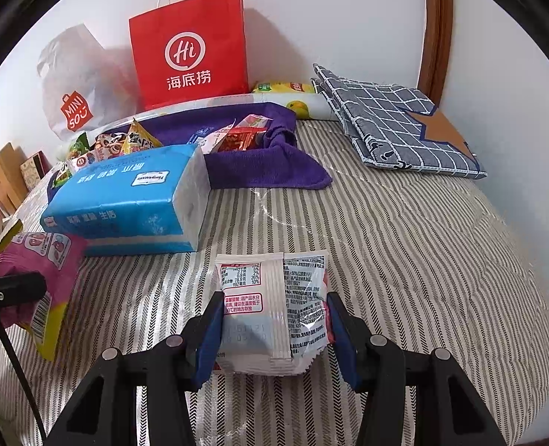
- Checking: how far is the surface at (401, 147) from my camera right now (centimeters)?
- 25.5 cm.
- How far off is the surface at (388, 278) from whoever took this picture (centimeters)?
- 14.6 cm.
- Judge whether the surface at (292, 229) lies more than 40 cm away from the camera. True or false?
- False.
